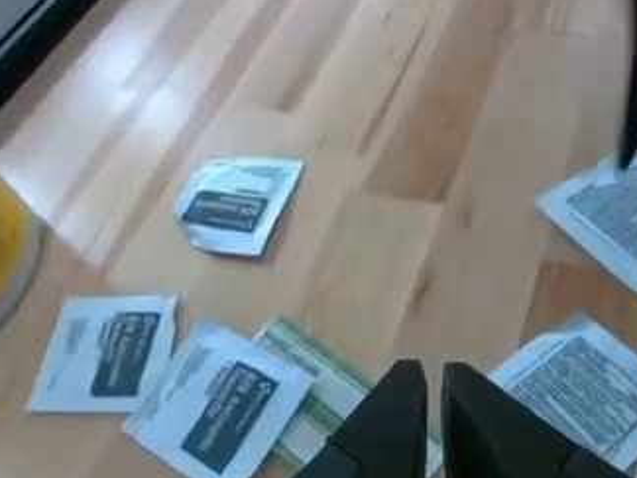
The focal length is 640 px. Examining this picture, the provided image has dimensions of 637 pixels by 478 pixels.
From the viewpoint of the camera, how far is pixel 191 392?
0.781ft

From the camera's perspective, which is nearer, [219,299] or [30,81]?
[219,299]

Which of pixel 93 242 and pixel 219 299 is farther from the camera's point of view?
pixel 93 242

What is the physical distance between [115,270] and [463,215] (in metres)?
0.153

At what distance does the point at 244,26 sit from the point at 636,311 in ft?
0.899

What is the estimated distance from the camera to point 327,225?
10.78 inches

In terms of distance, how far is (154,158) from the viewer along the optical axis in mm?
331

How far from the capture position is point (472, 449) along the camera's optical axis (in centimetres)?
7.8

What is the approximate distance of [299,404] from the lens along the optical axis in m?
0.225

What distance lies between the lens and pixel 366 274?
0.253 metres

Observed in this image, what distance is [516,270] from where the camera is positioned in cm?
23.6

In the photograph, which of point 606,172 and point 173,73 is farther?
point 173,73

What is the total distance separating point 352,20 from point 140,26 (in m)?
0.138

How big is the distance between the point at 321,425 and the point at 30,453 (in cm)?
11.2

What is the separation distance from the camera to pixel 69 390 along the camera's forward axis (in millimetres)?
254

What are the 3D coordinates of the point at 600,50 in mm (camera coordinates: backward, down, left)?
(-297, -90, -134)

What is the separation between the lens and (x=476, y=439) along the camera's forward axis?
75 mm

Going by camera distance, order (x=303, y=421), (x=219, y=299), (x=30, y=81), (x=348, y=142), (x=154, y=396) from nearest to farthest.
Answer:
(x=303, y=421) < (x=154, y=396) < (x=219, y=299) < (x=348, y=142) < (x=30, y=81)

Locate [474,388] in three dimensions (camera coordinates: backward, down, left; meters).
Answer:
(-0.090, 0.022, -0.023)

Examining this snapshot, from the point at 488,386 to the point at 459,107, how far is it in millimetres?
227

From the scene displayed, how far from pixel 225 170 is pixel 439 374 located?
148 mm

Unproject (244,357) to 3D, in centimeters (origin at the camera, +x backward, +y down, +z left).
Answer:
(-23.9, 4.4, 2.7)

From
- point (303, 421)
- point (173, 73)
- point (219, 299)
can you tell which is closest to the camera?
point (303, 421)
